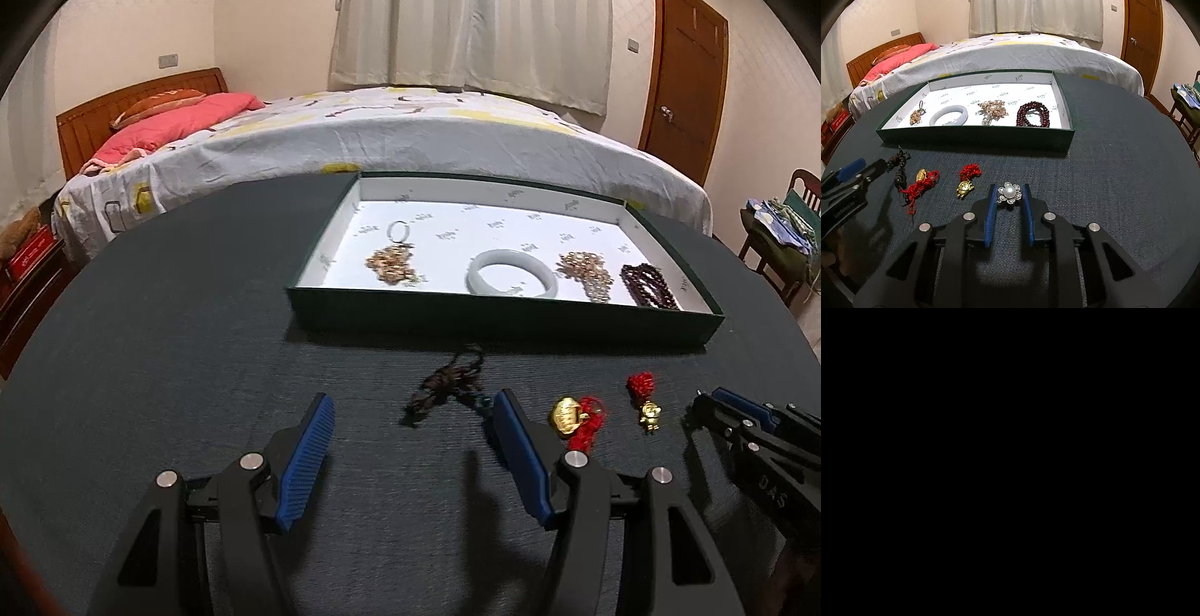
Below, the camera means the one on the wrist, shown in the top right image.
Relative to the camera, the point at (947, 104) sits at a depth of 0.266 meters.
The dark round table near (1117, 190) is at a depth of 0.127 meters.
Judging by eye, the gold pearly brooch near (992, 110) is 0.211 meters from the camera.
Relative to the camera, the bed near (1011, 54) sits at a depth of 0.432 meters.
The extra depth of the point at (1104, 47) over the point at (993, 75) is 0.903 meters.
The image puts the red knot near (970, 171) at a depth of 0.147 meters.
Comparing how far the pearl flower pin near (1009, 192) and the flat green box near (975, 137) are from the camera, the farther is the flat green box.
